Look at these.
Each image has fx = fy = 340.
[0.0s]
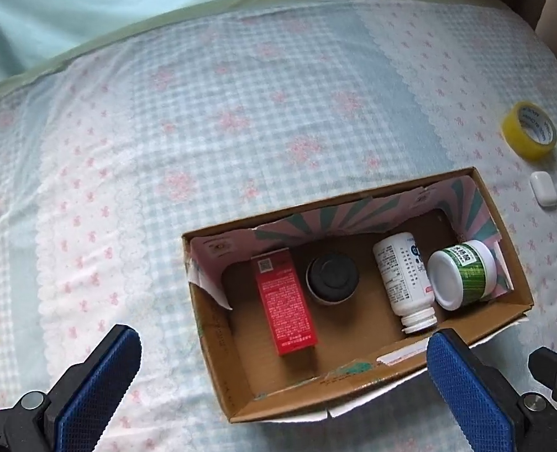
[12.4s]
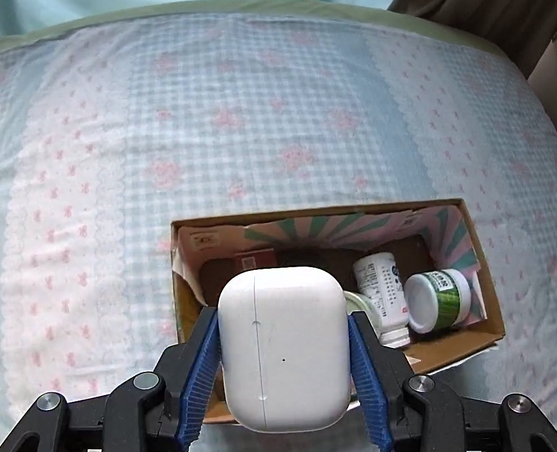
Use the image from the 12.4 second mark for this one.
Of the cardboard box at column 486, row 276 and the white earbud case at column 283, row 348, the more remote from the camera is the cardboard box.
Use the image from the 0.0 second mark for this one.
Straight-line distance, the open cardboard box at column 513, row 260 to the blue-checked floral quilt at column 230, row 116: 40.6cm.
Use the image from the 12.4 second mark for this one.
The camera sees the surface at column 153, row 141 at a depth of 42.6cm.
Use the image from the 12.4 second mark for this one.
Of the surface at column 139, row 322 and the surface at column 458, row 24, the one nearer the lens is the surface at column 139, row 322.
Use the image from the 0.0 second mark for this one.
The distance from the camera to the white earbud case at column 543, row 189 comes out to 40.3cm.
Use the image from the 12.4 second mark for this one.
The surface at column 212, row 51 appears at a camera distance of 50.6cm.
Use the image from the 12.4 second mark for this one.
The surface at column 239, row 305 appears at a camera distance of 10.7cm.
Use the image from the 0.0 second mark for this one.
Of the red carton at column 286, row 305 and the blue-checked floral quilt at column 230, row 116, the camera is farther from the blue-checked floral quilt.
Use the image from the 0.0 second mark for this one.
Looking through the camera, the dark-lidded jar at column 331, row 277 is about 33.7cm away.
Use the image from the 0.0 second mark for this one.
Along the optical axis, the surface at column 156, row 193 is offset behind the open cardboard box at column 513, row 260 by 13.6cm.
